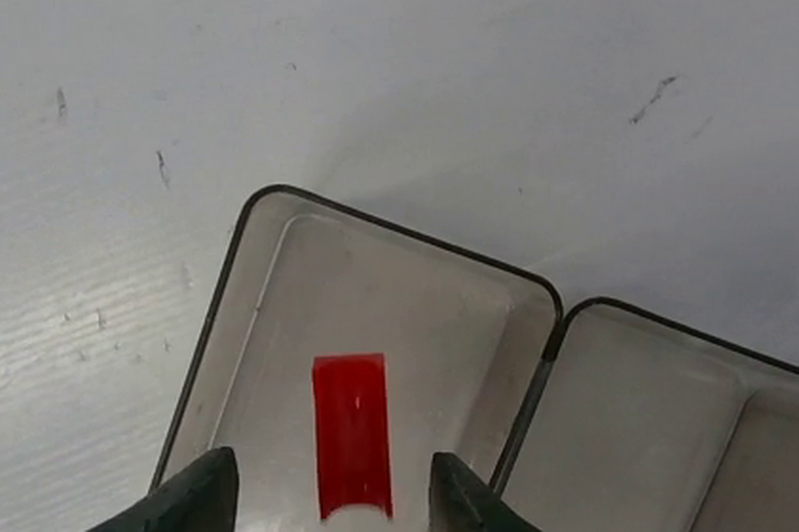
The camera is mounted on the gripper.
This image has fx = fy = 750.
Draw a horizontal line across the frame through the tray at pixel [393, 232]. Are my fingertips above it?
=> no
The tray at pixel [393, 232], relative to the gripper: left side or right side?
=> right
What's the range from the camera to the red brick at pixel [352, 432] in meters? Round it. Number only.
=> 0.16
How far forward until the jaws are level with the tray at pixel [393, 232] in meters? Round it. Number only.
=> 0.10
